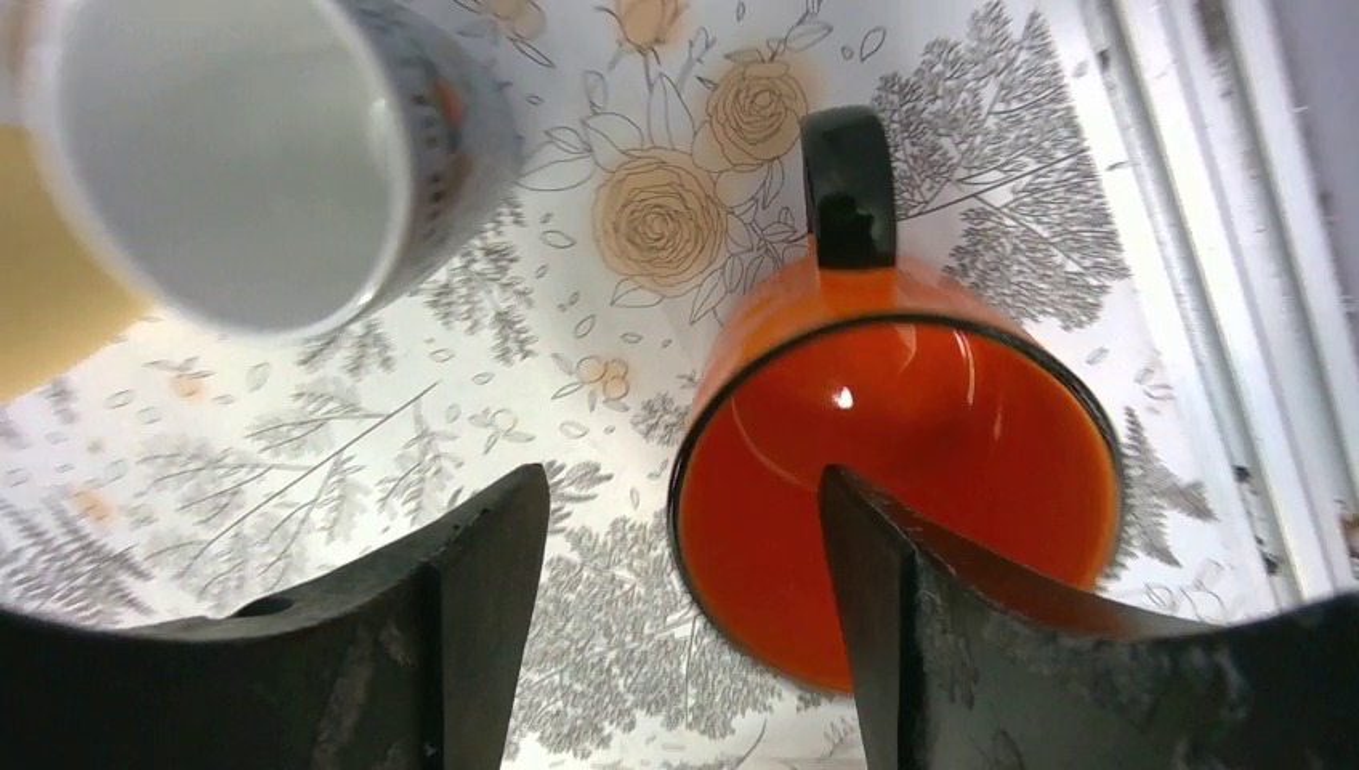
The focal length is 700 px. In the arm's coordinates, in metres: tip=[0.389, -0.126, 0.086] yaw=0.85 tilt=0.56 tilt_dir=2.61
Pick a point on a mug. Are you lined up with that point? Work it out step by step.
Mug: at (281, 143)
Spot straight below the gripper: (682, 478)
Gap right in the picture ≈ -0.100 m
Gap up in the picture ≈ 0.070 m
Picture right, in the arm's axes = (cos(yaw), sin(yaw)) = (cos(0.85), sin(0.85)) = (0.660, 0.751)
Picture up, in the arm's axes = (-sin(yaw), cos(yaw)) = (-0.751, 0.660)
Move = gap right × picture right + gap up × picture up = -0.100 × (0.660, 0.751) + 0.070 × (-0.751, 0.660) = (-0.119, -0.029) m
Target = tip + move = (0.389, -0.126) + (-0.119, -0.029) = (0.270, -0.155) m
Length of the move = √((-0.119)² + (-0.029)²) = 0.122 m
Lined up (within 0.02 m)? 0.122 ≥ 0.02, so no
